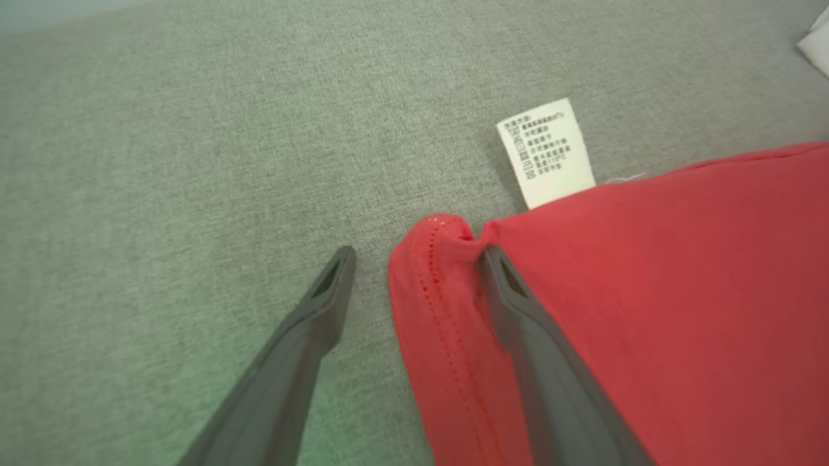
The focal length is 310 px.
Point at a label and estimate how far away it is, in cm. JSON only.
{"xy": [547, 153], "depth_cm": 10.6}
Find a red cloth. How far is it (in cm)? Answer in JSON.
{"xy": [647, 290], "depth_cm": 9.9}
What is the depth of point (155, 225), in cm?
9.6
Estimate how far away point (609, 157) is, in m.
0.12
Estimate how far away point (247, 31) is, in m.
0.13
